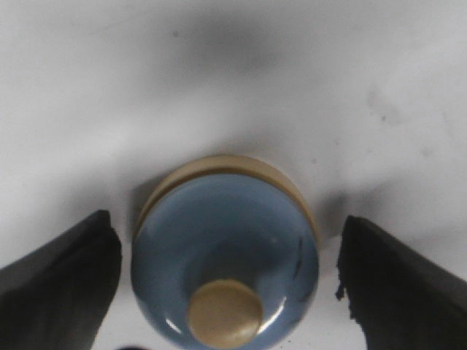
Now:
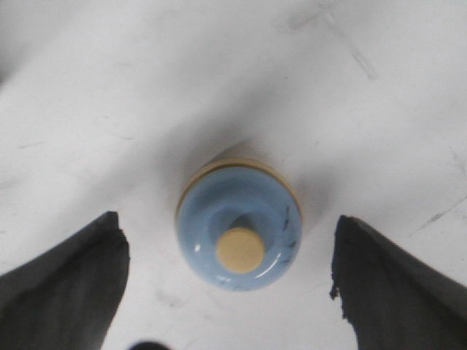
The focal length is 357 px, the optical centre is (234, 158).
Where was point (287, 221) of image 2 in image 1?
moved
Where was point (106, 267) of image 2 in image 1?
on the gripper
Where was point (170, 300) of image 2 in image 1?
[374, 115]
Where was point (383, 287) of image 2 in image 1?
on the gripper
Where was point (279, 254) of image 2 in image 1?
moved
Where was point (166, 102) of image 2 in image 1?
out of view
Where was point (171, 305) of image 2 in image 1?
[373, 122]
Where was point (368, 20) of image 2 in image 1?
out of view
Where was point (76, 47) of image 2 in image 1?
out of view
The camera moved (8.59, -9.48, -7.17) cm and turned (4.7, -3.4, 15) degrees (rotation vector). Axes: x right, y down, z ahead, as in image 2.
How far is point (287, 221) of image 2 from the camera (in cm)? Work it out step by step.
Match in image 1: it moved, so can't triangulate
Depth by eye ≈ 15.1 cm
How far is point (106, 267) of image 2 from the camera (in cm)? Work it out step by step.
Match in image 1: it moves with the camera, so can't triangulate
Depth by eye ≈ 9.6 cm
